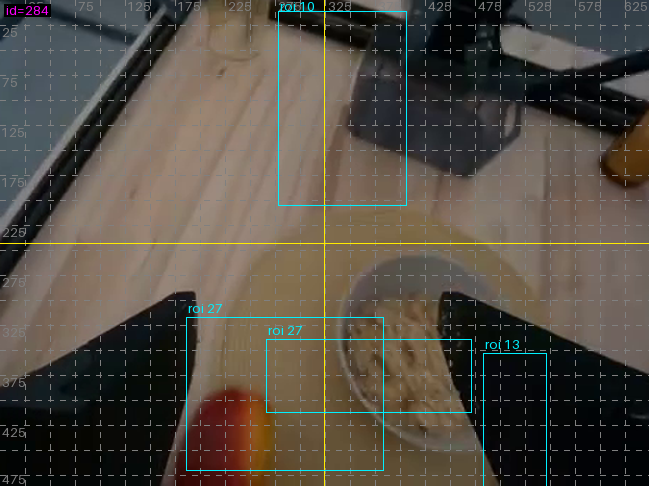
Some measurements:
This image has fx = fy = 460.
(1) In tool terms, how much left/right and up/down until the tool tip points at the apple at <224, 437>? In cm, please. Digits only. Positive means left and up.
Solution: (+5.4, -18.8)
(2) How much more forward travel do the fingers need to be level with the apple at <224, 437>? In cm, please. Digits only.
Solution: 15.7
